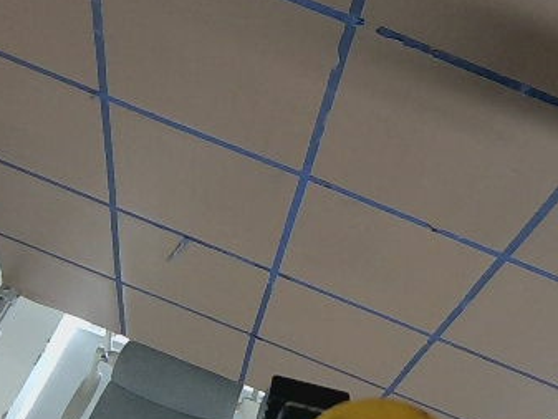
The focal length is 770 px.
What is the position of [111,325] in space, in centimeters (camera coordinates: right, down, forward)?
(-31.1, 21.7, 145.3)

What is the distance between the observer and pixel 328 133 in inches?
30.83

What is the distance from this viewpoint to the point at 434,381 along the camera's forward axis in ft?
3.819

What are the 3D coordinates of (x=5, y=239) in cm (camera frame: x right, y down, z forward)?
(-44.9, 5.0, 129.9)

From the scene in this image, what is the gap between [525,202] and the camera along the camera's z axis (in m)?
0.757

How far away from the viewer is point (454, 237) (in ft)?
2.784

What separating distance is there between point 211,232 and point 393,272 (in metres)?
0.253

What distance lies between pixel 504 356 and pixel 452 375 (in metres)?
0.115

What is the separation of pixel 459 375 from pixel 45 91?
0.685 metres

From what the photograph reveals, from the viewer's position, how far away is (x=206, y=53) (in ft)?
2.472

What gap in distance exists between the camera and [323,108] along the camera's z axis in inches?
29.78

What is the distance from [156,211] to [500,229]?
463mm

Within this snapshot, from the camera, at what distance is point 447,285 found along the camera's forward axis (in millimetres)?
931

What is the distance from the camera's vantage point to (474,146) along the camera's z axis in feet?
2.365

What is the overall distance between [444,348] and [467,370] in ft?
0.209

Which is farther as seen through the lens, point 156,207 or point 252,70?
point 156,207

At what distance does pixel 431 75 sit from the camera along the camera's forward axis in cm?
66.9

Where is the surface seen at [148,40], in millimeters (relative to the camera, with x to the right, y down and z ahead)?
(-128, -166, 769)

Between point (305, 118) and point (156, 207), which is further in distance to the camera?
point (156, 207)

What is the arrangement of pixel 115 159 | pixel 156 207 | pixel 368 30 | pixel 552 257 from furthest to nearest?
1. pixel 156 207
2. pixel 115 159
3. pixel 552 257
4. pixel 368 30

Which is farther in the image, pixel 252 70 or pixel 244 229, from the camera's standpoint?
pixel 244 229

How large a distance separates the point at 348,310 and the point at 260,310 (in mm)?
162

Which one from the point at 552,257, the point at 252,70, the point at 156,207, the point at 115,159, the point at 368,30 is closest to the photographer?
the point at 368,30
